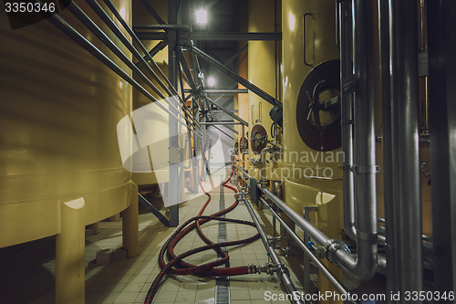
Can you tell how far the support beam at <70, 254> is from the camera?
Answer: 1.70 m.
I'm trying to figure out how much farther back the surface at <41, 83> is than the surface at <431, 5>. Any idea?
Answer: 0.39 m.
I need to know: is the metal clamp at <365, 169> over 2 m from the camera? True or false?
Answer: False.
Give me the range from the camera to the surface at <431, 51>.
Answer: 1.20 m.
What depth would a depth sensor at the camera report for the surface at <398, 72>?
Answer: 1.17 m.
